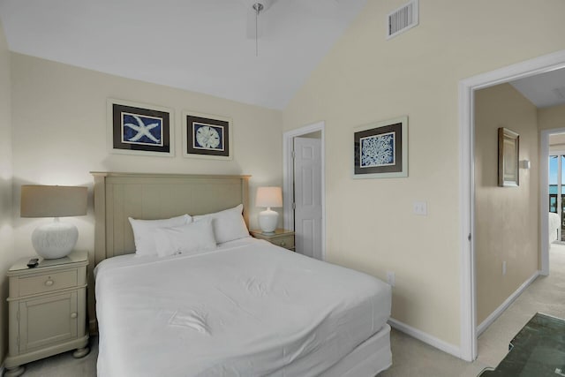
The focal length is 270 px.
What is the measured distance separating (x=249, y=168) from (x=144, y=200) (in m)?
1.39

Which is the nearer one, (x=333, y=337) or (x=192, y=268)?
(x=333, y=337)

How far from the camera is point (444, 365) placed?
204cm

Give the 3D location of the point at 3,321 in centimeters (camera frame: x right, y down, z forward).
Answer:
(-212, 101, 205)

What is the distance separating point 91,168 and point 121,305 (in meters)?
1.75

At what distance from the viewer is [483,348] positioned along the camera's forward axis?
223 centimetres

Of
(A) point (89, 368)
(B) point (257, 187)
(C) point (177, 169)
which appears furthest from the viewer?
(B) point (257, 187)

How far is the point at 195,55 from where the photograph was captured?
9.41ft

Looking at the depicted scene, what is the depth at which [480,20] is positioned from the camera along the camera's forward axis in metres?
2.01

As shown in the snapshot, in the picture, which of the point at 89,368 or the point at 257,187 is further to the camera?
the point at 257,187

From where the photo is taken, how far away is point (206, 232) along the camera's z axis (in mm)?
2752

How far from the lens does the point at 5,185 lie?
7.06 ft

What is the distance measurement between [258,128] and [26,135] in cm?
241

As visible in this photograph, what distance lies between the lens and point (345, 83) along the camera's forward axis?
305 cm

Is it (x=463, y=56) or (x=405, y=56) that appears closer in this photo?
(x=463, y=56)

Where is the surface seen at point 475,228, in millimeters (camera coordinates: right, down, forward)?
(1524, 314, 2135)

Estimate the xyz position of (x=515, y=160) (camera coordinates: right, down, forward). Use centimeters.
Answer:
(269, -33, 312)

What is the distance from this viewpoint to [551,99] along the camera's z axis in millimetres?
3424

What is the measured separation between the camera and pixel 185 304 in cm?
148

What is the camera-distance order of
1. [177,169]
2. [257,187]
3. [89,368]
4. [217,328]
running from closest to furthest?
[217,328]
[89,368]
[177,169]
[257,187]

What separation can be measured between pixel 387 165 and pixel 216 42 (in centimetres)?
215

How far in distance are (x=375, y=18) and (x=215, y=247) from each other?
2825 mm

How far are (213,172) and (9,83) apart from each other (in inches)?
76.5
